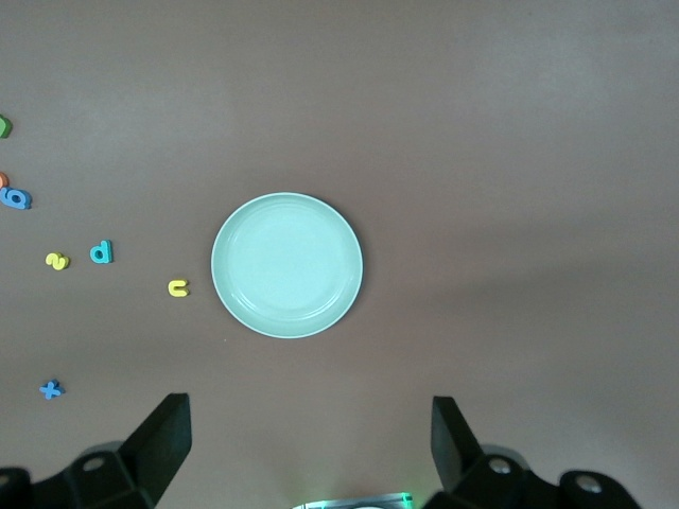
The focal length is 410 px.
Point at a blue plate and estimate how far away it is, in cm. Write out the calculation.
Position in the image: (286, 251)
Endpoints: (211, 265), (362, 265)
Size in the image = 362 - 211 = 151 px
True size ≈ 19.8 cm
Distance from the camera = focal length · true size / size in the image = 410 · 19.8 / 151 = 53.8 cm
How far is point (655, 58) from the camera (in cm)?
50.8
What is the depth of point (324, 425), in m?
0.628
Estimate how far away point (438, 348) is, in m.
0.597
